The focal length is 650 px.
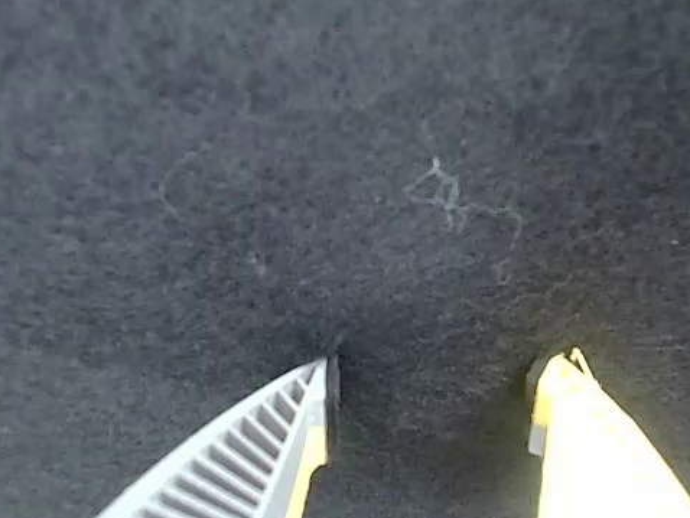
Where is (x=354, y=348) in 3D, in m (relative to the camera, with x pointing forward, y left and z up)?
(0.111, -0.002, -0.015)

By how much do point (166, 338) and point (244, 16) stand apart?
54 millimetres

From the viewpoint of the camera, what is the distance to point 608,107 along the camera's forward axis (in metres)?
0.089

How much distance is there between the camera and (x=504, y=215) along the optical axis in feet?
0.319

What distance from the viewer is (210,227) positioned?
0.322 feet

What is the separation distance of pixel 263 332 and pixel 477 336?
1.41 inches

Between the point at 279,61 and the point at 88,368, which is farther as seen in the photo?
the point at 88,368

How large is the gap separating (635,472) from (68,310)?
8.7 cm

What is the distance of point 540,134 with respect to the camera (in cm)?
9.1

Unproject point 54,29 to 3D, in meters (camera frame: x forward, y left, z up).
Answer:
(0.084, 0.036, 0.029)

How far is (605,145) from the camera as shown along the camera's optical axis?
9.2 centimetres

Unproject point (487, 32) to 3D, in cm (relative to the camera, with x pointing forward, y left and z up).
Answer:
(8.3, -1.8, 2.9)

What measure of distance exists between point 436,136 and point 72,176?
2.02 inches

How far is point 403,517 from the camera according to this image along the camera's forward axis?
0.445ft

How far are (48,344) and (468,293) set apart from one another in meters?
0.070

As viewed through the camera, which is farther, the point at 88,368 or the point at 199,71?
the point at 88,368

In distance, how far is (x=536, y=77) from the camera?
86 millimetres

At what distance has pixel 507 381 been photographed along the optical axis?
11.6cm

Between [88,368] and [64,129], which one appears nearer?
[64,129]

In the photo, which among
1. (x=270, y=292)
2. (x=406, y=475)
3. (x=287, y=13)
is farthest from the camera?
(x=406, y=475)

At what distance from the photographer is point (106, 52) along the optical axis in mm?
86

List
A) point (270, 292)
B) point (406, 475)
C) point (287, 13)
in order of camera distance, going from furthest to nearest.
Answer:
point (406, 475), point (270, 292), point (287, 13)
